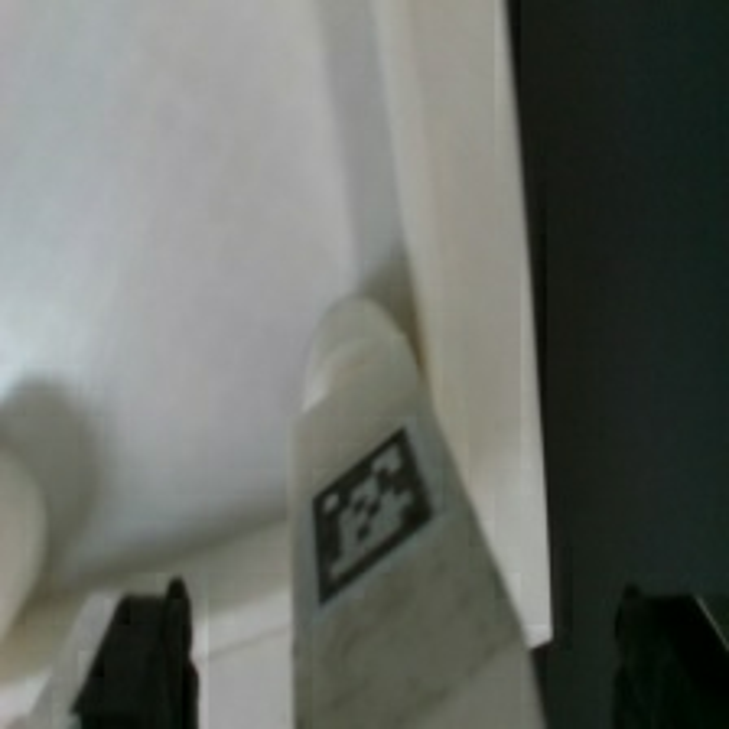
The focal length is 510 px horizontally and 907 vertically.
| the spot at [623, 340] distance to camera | 16 centimetres |
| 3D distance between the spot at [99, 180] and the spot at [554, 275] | 13 centimetres |
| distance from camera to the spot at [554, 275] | 16 centimetres |
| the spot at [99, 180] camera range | 14 centimetres |
